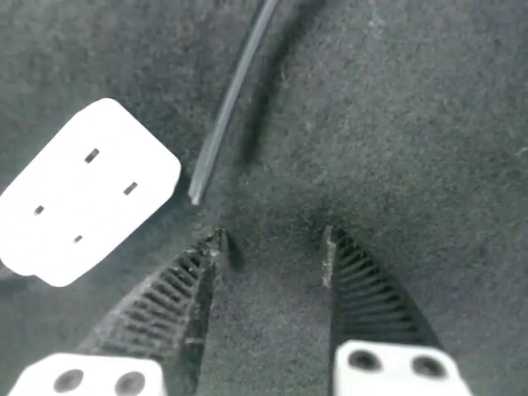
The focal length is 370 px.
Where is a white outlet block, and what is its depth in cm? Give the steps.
Position in the image: (103, 175)
Edge pixels: (34, 157), (121, 241)
Size in the image = sqrt((121 - 34)**2 + (241 - 157)**2) = 121 px
True size ~ 3.5 cm
Depth = focal length * true size / size in the image = 370 * 3.5 / 121 = 10.7 cm
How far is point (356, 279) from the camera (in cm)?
10.2
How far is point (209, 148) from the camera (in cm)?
11.1
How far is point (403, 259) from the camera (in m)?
0.13
